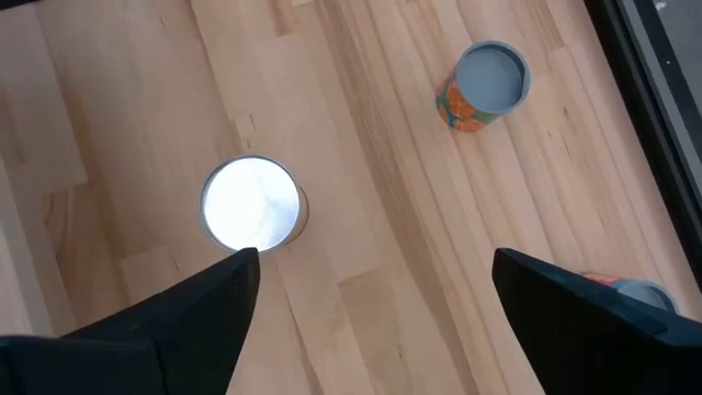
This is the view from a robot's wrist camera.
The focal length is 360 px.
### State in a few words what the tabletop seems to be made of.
Light wood planks

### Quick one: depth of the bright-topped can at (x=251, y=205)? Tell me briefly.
Roughly 23.9 cm from the viewpoint.

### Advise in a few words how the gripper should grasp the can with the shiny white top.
Grip around its sides, keeping it upright

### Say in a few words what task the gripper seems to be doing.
Reaching to pick up cans

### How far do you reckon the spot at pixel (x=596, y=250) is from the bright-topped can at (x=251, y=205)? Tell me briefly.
roughly 33.9 cm

